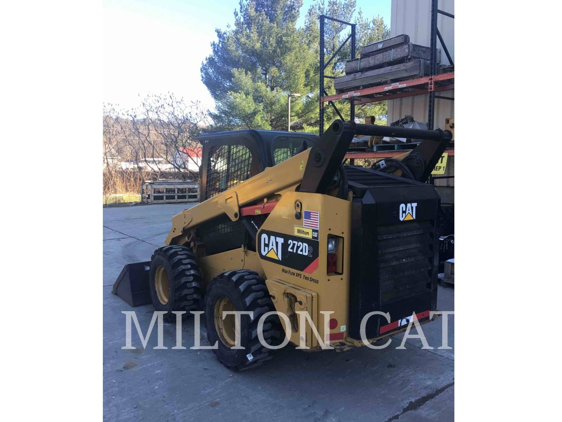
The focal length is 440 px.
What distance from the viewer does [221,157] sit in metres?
4.59

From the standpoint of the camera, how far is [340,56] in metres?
19.8

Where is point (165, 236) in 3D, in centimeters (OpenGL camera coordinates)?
(-259, -58, -982)

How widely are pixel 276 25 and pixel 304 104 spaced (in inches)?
163

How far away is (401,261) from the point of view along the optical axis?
10.6 ft

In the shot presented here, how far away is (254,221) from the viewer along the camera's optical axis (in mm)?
3868

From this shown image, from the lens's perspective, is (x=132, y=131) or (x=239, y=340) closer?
(x=239, y=340)

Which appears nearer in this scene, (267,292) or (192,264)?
(267,292)

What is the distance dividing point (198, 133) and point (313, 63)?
648 centimetres

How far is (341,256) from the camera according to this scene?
3.03 metres

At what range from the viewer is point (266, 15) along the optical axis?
2173cm

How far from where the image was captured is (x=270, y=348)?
3402 mm

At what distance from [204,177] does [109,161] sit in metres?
15.5

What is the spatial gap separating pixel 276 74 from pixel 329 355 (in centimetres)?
1870

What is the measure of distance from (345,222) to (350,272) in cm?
35

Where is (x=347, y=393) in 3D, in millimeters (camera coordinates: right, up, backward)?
(492, -1347, -3240)

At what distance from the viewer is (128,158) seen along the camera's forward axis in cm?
1950

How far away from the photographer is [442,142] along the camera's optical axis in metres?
3.73

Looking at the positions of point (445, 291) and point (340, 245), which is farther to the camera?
point (445, 291)

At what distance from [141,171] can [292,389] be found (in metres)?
17.3

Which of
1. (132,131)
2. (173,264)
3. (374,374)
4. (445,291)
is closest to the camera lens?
(374,374)

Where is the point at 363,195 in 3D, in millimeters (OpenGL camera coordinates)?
(568, 108, -3007)

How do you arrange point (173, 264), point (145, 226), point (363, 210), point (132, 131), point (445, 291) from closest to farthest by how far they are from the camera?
1. point (363, 210)
2. point (173, 264)
3. point (445, 291)
4. point (145, 226)
5. point (132, 131)
